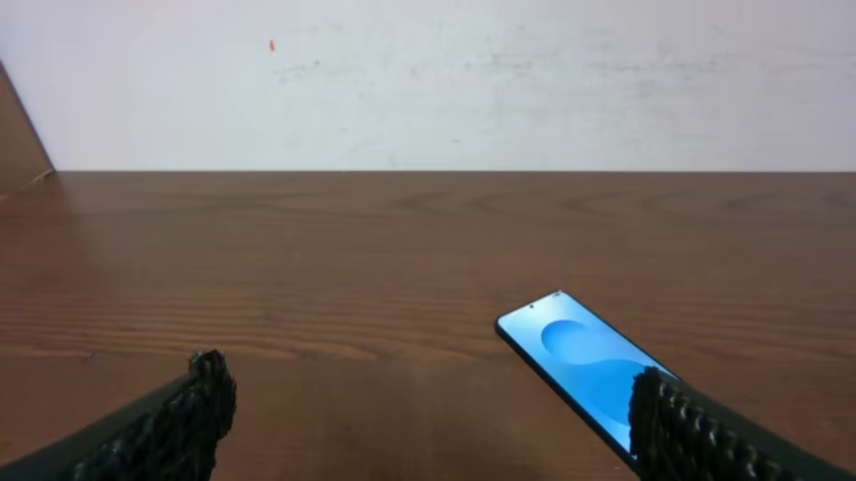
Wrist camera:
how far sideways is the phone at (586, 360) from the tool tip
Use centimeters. Probably 10.9 cm right.
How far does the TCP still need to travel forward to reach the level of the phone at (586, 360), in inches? 6.6 in or so.
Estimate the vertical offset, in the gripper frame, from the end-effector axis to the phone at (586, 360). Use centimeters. The gripper should go 13.7 cm down.
